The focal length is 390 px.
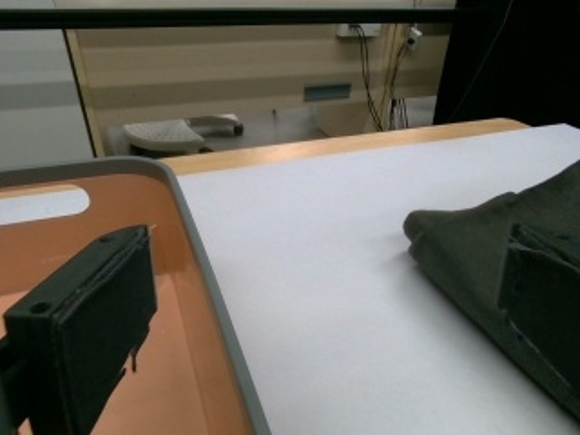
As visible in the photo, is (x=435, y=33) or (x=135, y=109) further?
(x=435, y=33)

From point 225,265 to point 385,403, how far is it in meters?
0.152

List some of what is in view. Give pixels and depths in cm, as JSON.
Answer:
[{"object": "table", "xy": [334, 254], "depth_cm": 32.3}, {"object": "cloth", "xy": [481, 238], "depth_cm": 27.1}]

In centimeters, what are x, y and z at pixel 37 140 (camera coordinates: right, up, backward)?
(-81.1, 24.7, -123.8)

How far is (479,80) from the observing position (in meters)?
1.384

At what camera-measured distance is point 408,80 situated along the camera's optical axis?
1705mm

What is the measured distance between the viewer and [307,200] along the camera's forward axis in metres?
0.395

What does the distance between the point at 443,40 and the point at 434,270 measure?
1691 millimetres

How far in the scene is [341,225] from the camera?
14.16 inches

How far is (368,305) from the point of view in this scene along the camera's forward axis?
0.276 metres

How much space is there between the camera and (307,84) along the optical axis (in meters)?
1.551

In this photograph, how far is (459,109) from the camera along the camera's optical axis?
4.725 feet

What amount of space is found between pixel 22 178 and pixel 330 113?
2.002 meters

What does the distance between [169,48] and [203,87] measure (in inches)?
6.79

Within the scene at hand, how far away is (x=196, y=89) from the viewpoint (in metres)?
1.398

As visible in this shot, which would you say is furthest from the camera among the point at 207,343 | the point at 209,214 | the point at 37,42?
the point at 37,42

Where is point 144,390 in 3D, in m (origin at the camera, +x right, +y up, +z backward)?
(-0.080, -0.094, -0.212)
